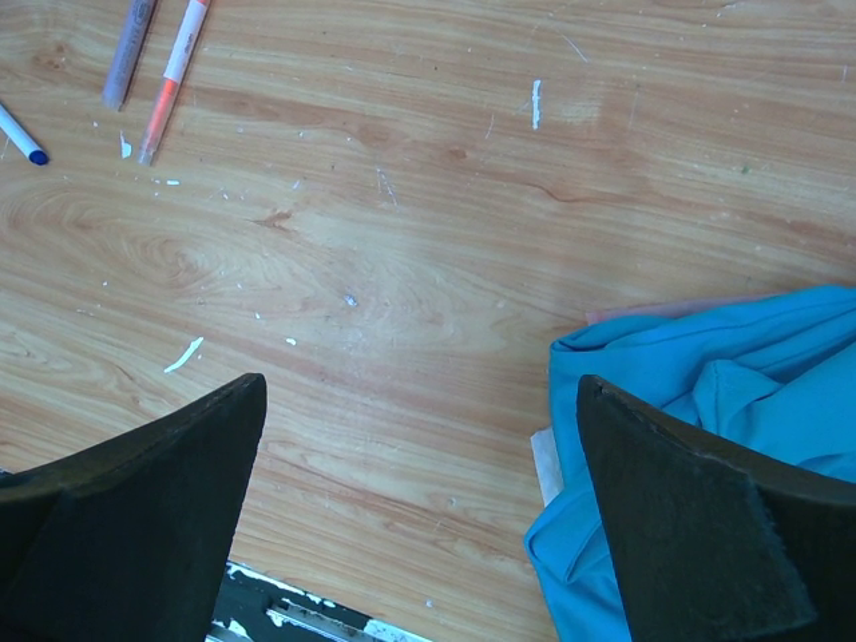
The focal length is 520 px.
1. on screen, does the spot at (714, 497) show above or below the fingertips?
Below.
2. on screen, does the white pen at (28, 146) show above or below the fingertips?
Above.
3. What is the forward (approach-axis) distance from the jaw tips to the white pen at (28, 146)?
0.217 m.
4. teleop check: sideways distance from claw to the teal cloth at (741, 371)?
0.139 m to the right.
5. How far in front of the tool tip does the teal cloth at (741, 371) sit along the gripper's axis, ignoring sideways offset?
0.041 m.
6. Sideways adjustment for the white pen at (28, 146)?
0.249 m to the left.
